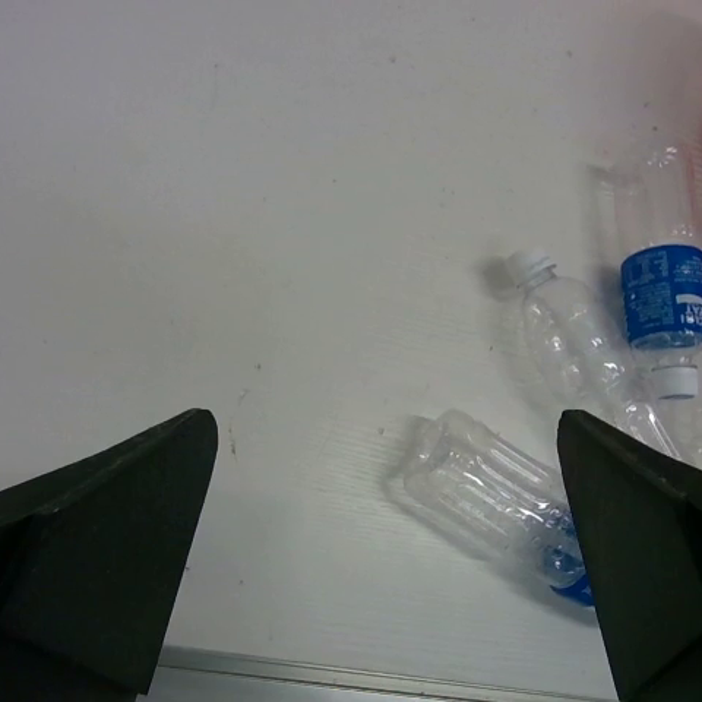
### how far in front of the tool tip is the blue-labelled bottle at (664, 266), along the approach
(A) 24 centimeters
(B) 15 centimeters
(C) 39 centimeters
A

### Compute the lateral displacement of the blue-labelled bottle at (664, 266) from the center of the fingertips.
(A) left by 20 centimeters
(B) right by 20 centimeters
B

